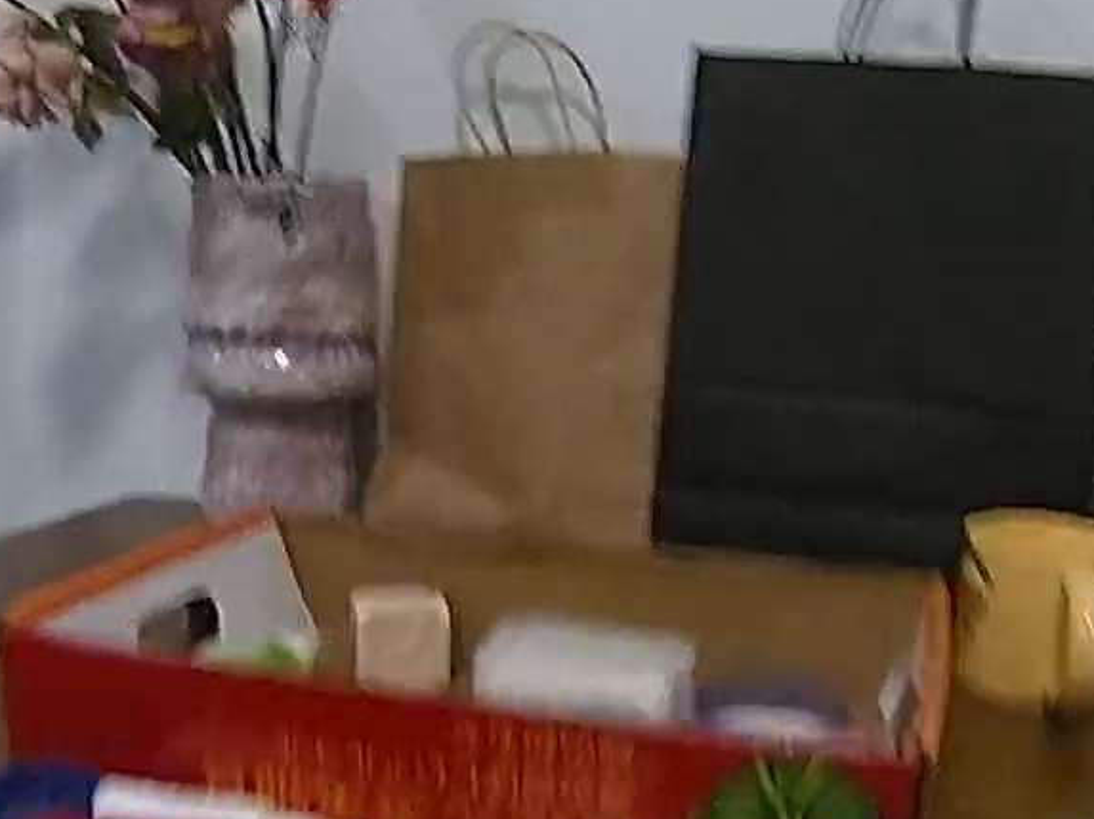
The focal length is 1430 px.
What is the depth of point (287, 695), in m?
0.457
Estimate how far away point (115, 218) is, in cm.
106.5
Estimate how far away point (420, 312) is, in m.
0.954
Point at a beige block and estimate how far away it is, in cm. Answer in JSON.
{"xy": [401, 636], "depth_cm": 64.6}
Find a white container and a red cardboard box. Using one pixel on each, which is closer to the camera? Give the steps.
White container: pixel (583, 671), depth ~ 58.8 cm
Red cardboard box: pixel (468, 756), depth ~ 44.6 cm
Compare the depths: 44.6 < 58.8
Answer: red cardboard box
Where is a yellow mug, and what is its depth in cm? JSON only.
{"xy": [1051, 632], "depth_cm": 66.7}
